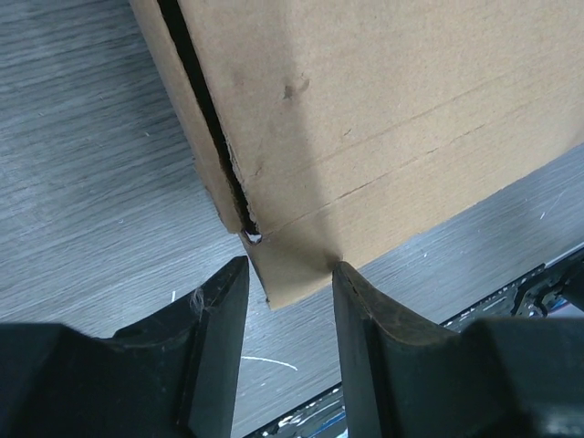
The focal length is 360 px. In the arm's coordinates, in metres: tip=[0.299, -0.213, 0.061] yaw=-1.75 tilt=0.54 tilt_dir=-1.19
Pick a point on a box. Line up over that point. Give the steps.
Box: at (348, 123)
Going straight down, the gripper lands at: (287, 261)
Offset right in the image ≈ 0.015 m
Offset up in the image ≈ 0.061 m
Image right, in the arm's axes = (cos(yaw), sin(yaw)) = (cos(-1.75), sin(-1.75)) = (-0.178, -0.984)
Image up, in the arm's axes = (-sin(yaw), cos(yaw)) = (0.984, -0.178)
Move = offset right * image right + offset up * image up = 0.015 * (-0.178, -0.984) + 0.061 * (0.984, -0.178) = (0.057, -0.026) m
New position = tip + move = (0.299, -0.213) + (0.057, -0.026) = (0.356, -0.239) m
Length of the move = sqrt(0.057^2 + (-0.026)^2) = 0.063 m
Lined up before moving (within 0.02 m)? 0.063 >= 0.02, so no
